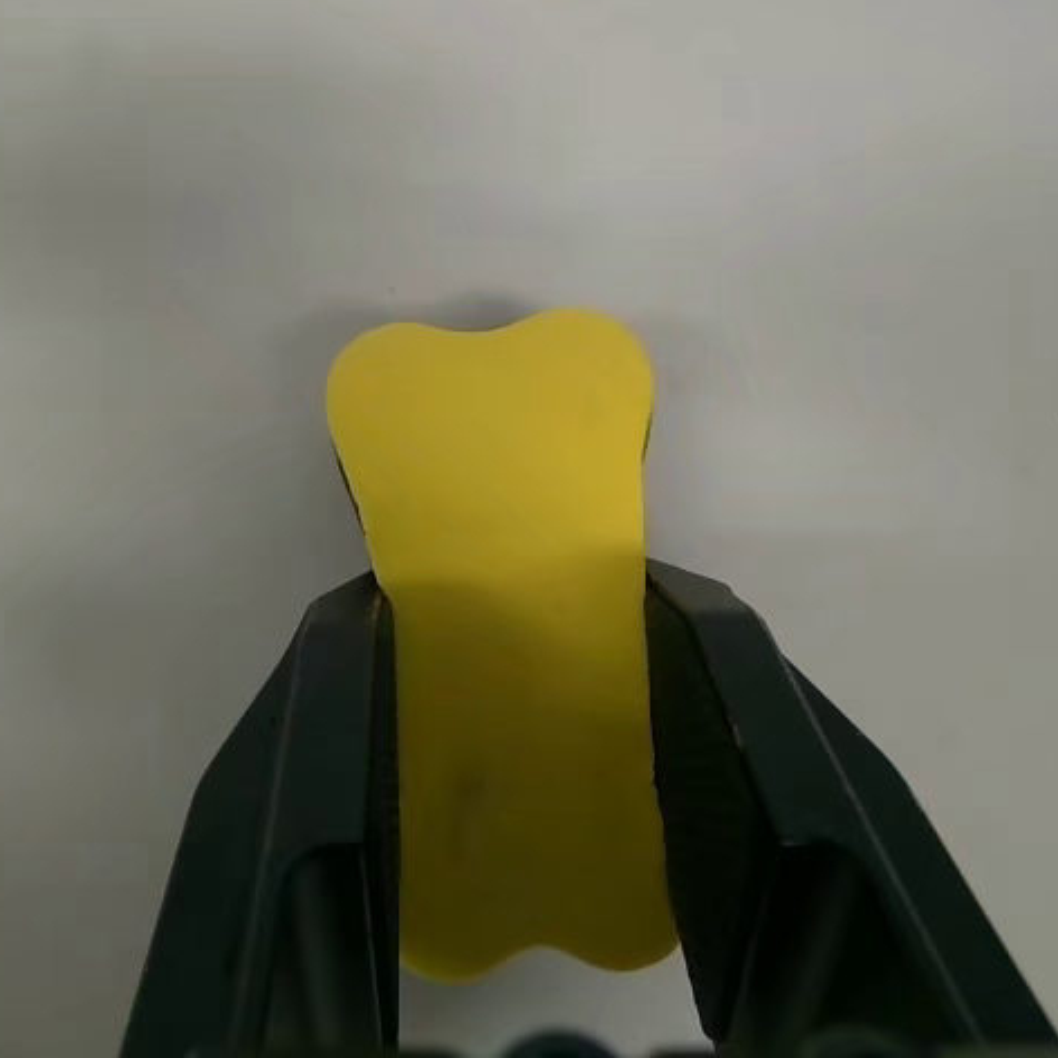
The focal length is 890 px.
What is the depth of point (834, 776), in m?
0.064
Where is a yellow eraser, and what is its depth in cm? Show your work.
Position in the image: (492, 447)
Opposite edges: (485, 333), (525, 946)
Size in pixels = sqrt((525 - 485)**2 + (946 - 333)**2) = 614 px
Real size ~ 6.1 cm
Distance = focal length * real size / size in pixels = 890 * 6.1 / 614 = 8.8 cm
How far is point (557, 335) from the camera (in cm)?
9.3
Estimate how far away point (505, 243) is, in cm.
12.0
